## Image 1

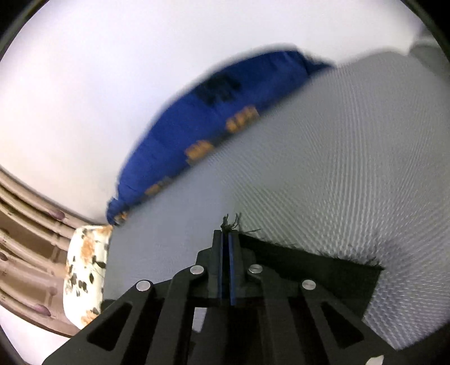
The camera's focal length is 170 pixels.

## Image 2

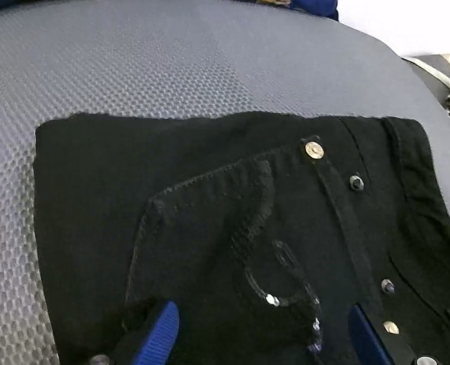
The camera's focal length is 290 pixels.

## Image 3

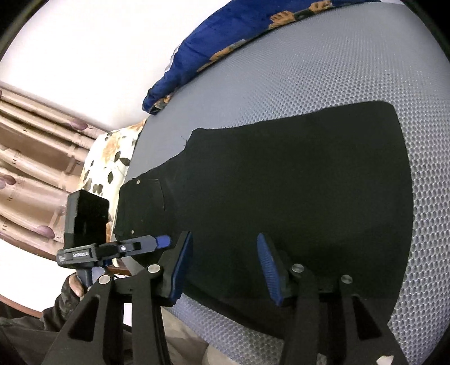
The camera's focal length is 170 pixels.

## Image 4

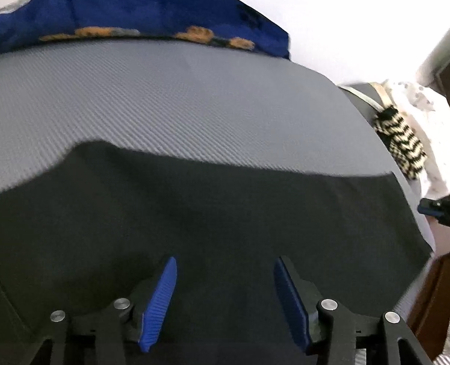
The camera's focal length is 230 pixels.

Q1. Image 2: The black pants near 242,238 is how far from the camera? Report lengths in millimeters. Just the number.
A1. 143

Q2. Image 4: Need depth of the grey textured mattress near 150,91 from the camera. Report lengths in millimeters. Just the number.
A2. 267

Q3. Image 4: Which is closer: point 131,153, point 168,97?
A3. point 131,153

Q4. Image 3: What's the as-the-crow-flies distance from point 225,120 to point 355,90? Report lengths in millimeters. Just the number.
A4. 201

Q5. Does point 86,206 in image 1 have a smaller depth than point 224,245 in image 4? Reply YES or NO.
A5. NO.

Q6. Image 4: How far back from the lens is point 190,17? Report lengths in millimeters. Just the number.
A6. 335

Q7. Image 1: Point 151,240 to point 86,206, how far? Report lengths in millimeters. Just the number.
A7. 762

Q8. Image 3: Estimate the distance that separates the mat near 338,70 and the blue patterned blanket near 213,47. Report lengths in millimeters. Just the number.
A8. 332

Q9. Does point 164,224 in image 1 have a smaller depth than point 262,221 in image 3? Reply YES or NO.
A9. NO.

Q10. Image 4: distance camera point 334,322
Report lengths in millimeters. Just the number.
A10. 62

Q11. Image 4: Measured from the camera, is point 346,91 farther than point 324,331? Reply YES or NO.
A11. YES.

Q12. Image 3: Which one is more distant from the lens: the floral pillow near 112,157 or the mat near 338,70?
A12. floral pillow

